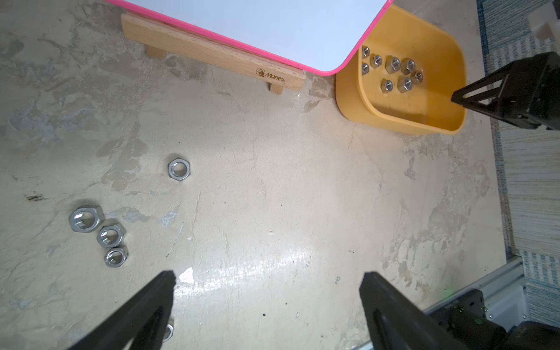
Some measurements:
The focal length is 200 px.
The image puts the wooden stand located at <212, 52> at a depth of one hundred ninety-nine millimetres.
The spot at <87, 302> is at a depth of two hundred millimetres.
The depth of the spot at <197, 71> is two hundred forty-nine millimetres.
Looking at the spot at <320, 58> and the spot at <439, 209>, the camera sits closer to the spot at <320, 58>.
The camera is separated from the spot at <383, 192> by three hundred fifty-one millimetres.
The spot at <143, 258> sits two hundred nineteen millimetres from the camera.
